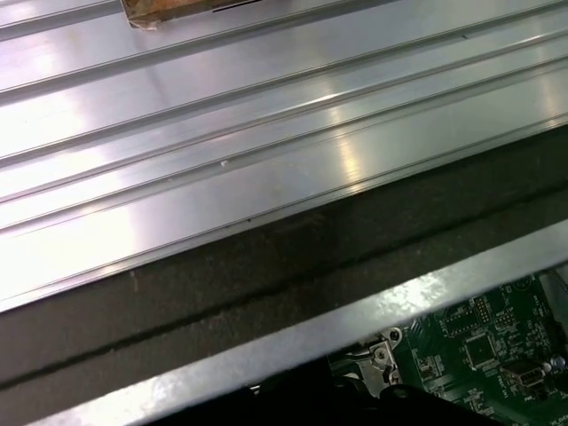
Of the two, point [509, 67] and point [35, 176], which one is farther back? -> Out of point [509, 67] and point [35, 176], the one further from the camera is point [509, 67].
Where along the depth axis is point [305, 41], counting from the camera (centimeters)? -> The estimated depth of point [305, 41] from the camera is 23cm.
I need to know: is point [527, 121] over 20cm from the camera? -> Yes
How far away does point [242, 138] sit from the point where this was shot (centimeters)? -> The z-distance from the camera to point [242, 138] is 22cm.
